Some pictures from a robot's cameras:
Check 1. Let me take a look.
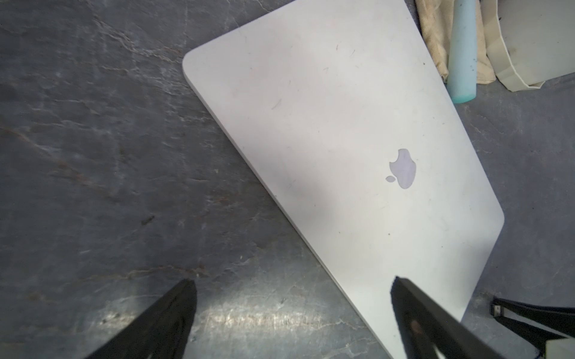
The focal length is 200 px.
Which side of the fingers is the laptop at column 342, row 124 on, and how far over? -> Right 1.6 in.
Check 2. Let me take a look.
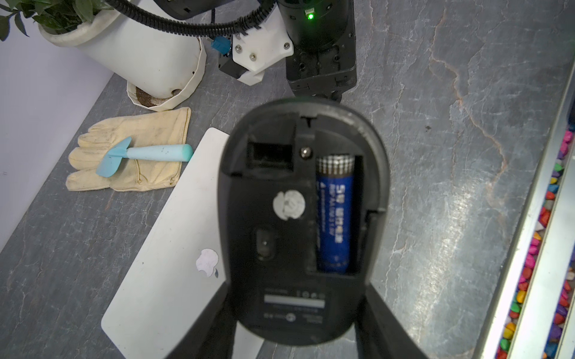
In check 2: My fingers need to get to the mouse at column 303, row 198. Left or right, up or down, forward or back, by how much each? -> Right 0.2 in, up 2.1 in, back 0.3 in.
